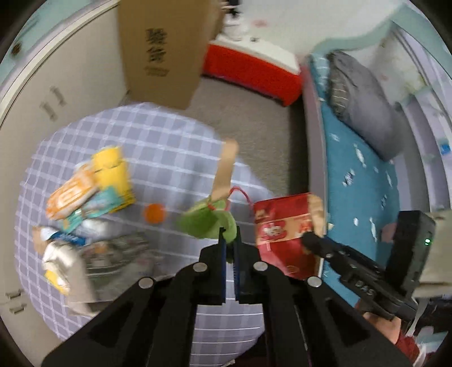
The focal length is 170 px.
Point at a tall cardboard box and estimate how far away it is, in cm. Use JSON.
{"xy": [161, 51], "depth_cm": 62.2}
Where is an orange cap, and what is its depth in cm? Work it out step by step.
Pixel: (154, 214)
Opposite edges: (154, 203), (154, 224)
Span in pixels = 224 - 203 = 21 px
Actual span ≈ 3.1 cm
Distance from the camera = focal length × actual span / span in pixels = 170 × 3.1 / 21 = 25.1 cm
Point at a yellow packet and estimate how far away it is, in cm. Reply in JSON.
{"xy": [113, 172], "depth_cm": 20.7}
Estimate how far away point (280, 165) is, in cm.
119.7
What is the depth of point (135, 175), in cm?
25.3
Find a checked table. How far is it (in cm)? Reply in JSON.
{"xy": [169, 141], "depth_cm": 28.2}
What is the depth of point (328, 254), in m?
0.150
